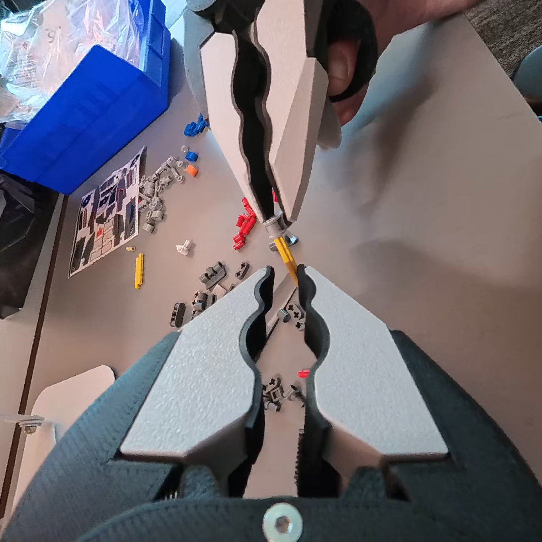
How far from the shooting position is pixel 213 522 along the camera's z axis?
0.151 ft

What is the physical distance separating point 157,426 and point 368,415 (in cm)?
4.5

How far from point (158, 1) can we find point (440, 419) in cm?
67.4

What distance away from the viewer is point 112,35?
0.491 metres

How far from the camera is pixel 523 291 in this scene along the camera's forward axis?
15.4 centimetres

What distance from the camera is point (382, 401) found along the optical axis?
6.9 cm

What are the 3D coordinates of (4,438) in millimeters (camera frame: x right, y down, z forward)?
(-348, 225, 417)

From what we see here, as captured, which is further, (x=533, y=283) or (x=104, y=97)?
(x=104, y=97)

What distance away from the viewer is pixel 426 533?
0.141ft

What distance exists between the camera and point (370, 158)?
0.242 meters

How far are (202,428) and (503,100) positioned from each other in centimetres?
24.7

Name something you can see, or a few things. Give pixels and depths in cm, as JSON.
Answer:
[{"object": "grey tabletop", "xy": [441, 251], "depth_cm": 18.5}, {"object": "thin yellow cross-section axle", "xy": [286, 256], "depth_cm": 15.2}]

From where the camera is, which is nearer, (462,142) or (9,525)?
(9,525)

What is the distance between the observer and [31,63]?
1.690 ft

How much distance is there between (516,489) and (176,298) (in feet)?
0.970

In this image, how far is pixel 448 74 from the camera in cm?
23.1

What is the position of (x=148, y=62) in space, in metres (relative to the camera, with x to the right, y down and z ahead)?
(-0.154, -0.261, 0.451)
